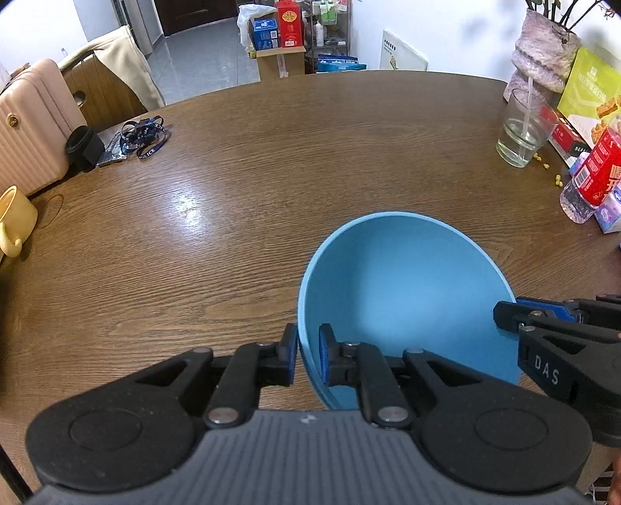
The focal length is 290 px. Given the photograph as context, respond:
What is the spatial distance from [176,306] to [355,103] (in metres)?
0.409

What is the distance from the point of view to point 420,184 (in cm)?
34.2

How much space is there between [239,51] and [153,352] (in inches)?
121.14

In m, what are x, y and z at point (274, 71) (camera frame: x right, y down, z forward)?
(-0.233, -1.216, 1.598)

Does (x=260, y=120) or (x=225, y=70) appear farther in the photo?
(x=225, y=70)

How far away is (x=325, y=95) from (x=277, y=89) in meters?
0.094

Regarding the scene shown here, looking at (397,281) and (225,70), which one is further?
(225,70)

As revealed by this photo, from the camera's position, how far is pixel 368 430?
5.4cm

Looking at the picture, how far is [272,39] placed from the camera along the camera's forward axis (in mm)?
1399

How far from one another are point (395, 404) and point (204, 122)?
1.633 ft

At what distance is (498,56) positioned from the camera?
1.717 feet

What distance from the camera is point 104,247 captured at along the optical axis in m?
0.319

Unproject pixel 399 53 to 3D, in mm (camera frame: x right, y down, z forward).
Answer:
(404, -920, 1020)

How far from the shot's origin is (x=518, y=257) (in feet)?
0.940

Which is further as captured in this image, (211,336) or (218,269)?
(218,269)

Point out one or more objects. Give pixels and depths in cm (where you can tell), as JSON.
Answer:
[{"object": "blue bowl", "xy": [408, 280], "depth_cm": 20.5}, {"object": "yellow mug", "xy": [14, 220]}, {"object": "wooden table", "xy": [252, 163], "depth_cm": 37.0}]

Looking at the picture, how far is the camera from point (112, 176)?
38.6 cm

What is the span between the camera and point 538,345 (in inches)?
3.43
